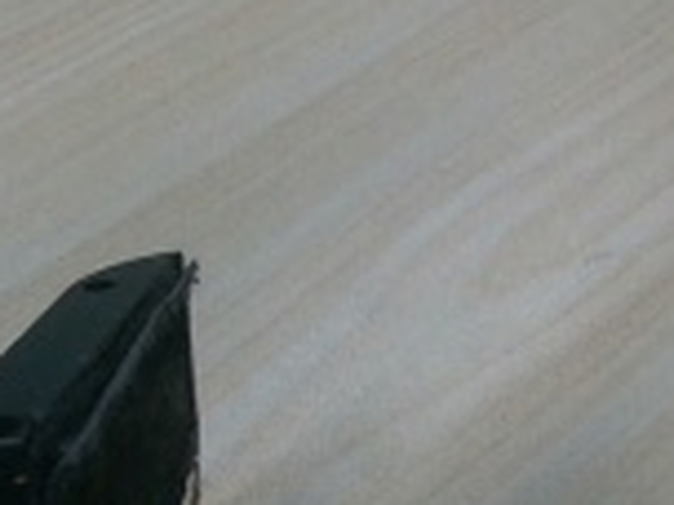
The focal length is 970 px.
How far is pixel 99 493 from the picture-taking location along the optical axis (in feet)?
0.248

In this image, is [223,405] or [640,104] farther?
[640,104]

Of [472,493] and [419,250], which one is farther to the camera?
[419,250]

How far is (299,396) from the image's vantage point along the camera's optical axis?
0.438 ft

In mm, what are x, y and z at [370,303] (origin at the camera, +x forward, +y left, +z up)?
(142, -5, -7)

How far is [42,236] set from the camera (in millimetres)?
147

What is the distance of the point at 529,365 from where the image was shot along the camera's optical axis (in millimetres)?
137

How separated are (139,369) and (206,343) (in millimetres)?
56

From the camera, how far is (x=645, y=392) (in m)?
0.134

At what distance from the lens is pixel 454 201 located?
152 mm

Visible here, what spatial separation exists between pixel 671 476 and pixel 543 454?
1.8 centimetres

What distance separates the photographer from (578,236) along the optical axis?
0.148 m

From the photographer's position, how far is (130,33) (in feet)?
0.556

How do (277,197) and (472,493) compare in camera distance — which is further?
(277,197)

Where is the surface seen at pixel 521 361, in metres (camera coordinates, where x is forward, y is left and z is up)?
(0.137, -0.027, -0.016)

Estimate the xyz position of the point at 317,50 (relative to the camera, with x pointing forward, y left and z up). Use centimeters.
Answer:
(16.8, 0.3, 3.5)

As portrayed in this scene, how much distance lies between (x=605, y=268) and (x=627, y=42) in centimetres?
5.0

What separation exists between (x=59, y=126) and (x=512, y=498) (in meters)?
0.091

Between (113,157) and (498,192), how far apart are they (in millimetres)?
61

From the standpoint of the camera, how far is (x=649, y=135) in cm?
16.0
